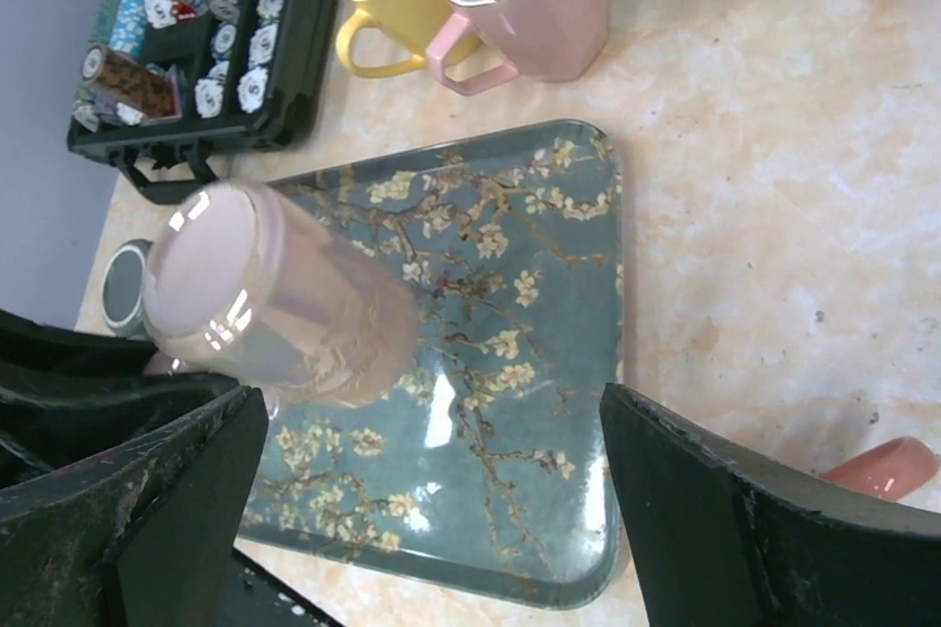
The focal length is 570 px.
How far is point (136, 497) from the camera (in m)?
0.086
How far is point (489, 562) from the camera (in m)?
0.368
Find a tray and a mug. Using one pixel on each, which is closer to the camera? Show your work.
Tray: pixel (522, 325), depth: about 37.9 cm
Mug: pixel (286, 320), depth: about 22.9 cm
Compare the depths: 22.9 < 37.9
Closer: mug
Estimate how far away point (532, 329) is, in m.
0.376
